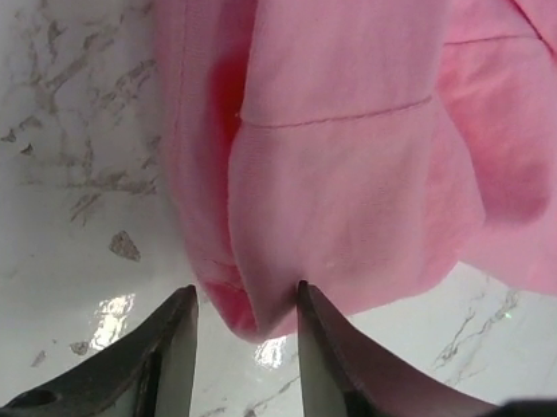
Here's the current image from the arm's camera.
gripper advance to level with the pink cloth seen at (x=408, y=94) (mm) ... 41
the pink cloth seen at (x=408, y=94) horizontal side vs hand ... right
